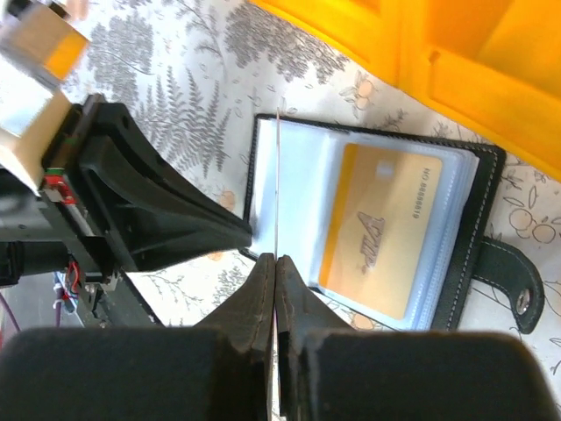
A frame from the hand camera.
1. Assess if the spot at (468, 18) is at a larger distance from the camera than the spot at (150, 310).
no
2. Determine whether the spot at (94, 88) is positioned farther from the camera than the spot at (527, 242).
yes
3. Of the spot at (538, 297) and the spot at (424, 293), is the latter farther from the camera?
yes
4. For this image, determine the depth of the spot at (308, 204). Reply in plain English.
About 0.231 m.
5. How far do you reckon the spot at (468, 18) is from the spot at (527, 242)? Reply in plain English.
0.098 m or so.
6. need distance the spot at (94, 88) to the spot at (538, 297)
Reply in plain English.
~0.485 m
